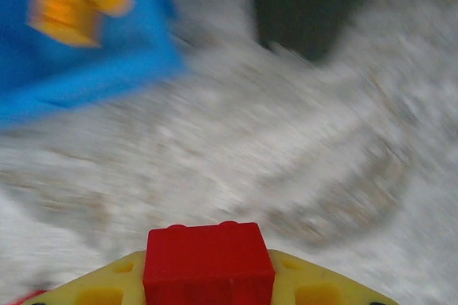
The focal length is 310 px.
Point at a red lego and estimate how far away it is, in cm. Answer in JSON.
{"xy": [207, 275], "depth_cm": 6.9}
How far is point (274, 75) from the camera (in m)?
0.26
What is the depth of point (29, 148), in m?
0.30
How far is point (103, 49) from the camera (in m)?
0.28
